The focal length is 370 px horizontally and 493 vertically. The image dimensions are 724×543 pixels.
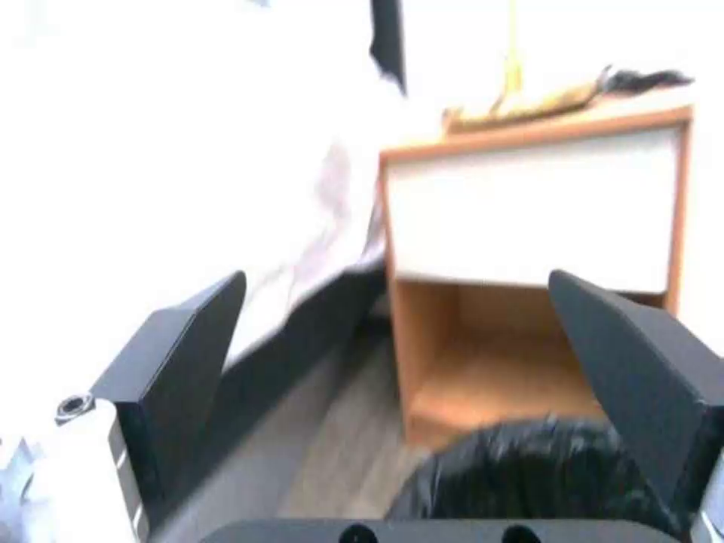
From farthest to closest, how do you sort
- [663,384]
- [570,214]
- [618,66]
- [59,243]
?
[618,66] → [570,214] → [59,243] → [663,384]

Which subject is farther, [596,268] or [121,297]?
[596,268]

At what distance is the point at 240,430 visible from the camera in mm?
506

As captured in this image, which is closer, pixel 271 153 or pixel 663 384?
pixel 663 384

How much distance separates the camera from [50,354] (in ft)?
0.894

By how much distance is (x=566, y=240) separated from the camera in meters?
0.487

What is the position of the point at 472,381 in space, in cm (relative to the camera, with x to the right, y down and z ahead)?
(21.8, 16.0, 75.0)

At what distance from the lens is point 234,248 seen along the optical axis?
394 millimetres

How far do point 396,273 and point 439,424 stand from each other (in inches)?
9.18

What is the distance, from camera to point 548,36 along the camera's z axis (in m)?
0.721

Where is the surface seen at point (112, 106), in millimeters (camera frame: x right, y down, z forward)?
(-235, -119, 339)

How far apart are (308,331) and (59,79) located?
1.239ft

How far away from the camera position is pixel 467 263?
571 mm

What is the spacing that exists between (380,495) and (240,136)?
0.512 meters

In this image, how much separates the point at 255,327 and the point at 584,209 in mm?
426

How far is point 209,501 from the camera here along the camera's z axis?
477mm

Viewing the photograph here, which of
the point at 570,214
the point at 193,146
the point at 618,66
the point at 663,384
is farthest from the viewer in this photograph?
the point at 618,66

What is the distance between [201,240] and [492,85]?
0.676 m

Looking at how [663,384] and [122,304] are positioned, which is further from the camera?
[122,304]

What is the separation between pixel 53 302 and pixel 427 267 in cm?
47.6

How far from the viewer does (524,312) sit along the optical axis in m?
0.847

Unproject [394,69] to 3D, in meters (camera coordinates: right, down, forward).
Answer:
(0.068, -0.369, 0.875)

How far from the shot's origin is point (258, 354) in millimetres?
500
